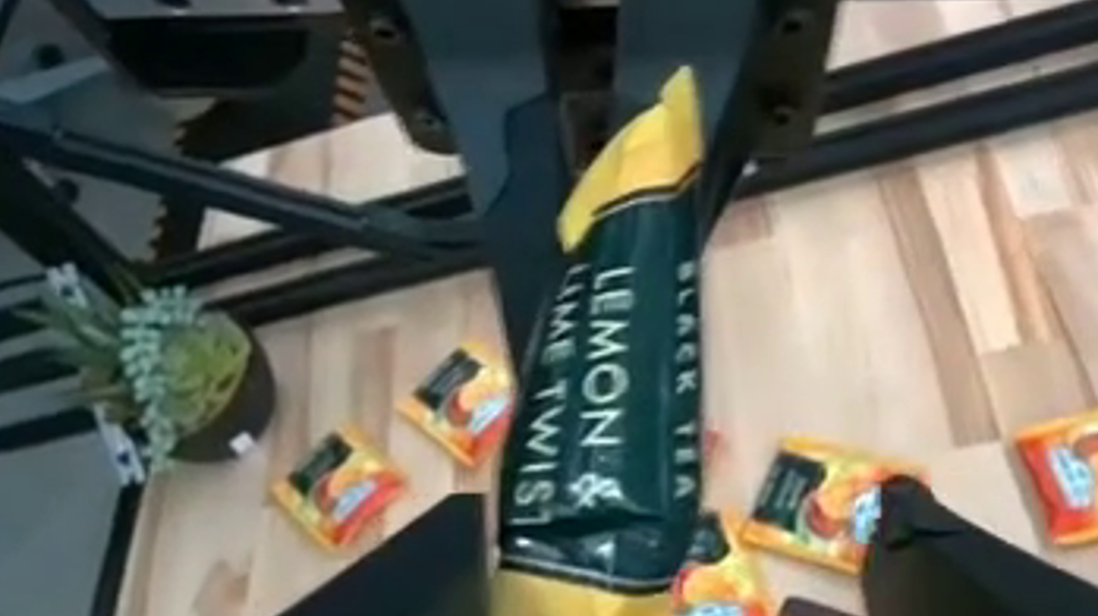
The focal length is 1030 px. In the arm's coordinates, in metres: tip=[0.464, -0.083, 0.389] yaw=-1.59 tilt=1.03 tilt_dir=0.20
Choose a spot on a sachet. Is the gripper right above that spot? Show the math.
Sachet: pixel (589, 429)
Going straight down, the gripper lands at: (697, 546)
Error right in the image ≈ -0.010 m
Error up in the image ≈ 0.013 m
Image right, in the arm's axes = (cos(yaw), sin(yaw)) = (cos(-1.59), sin(-1.59)) = (-0.019, -1.000)
Image up, in the arm's axes = (-sin(yaw), cos(yaw)) = (1.000, -0.019)
Move = error right × image right + error up × image up = -0.010 × (-0.019, -1.000) + 0.013 × (1.000, -0.019) = (0.013, 0.010) m
New position = tip + move = (0.464, -0.083) + (0.013, 0.010) = (0.477, -0.073) m
Distance to move = √(0.013² + 0.010²) = 0.016 m
Lined up (within 0.02 m)? 0.016 < 0.02, so yes
